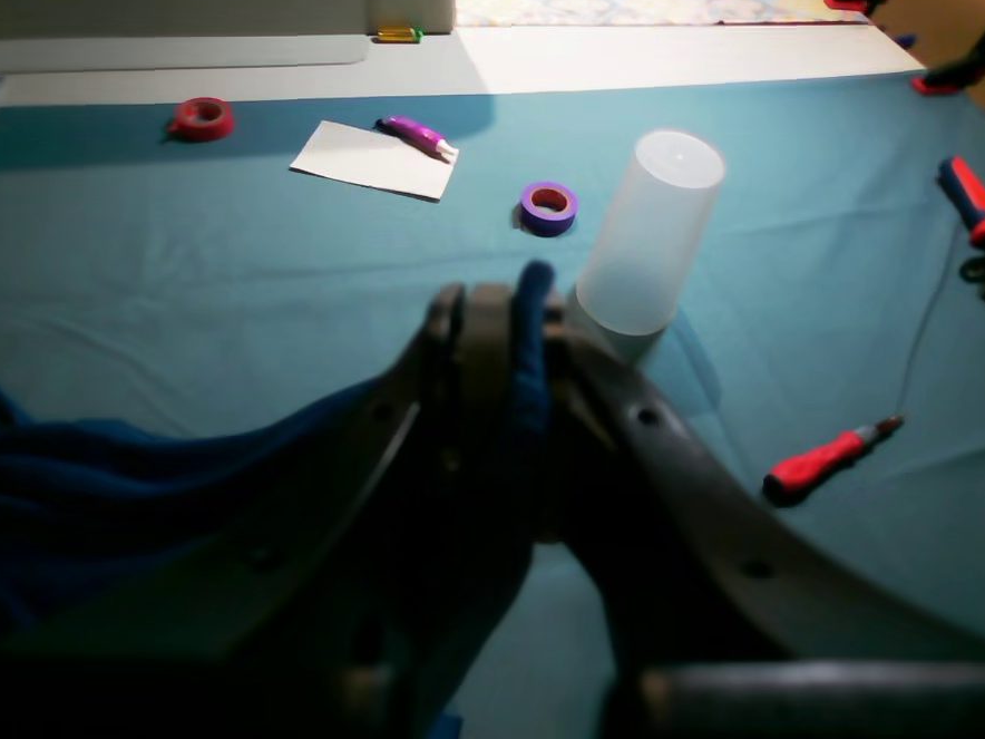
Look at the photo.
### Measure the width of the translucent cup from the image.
65 mm

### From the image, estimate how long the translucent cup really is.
146 mm

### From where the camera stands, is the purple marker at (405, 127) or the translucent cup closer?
the translucent cup

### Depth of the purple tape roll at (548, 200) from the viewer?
539 mm

